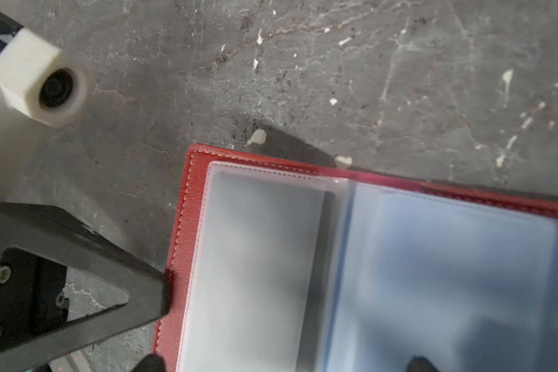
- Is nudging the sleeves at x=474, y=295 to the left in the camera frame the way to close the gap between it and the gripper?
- yes
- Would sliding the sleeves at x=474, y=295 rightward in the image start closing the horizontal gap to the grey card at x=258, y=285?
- no
